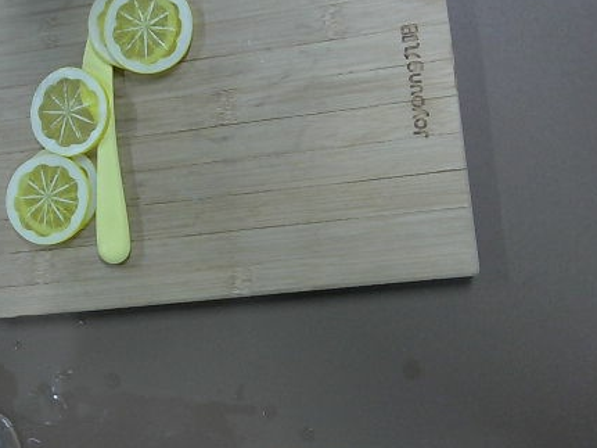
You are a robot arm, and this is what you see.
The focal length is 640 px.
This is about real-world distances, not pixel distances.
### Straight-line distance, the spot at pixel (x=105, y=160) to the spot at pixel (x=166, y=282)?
3.5 inches

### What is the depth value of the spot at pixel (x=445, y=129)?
15.4 inches

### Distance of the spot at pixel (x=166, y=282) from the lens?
16.1 inches

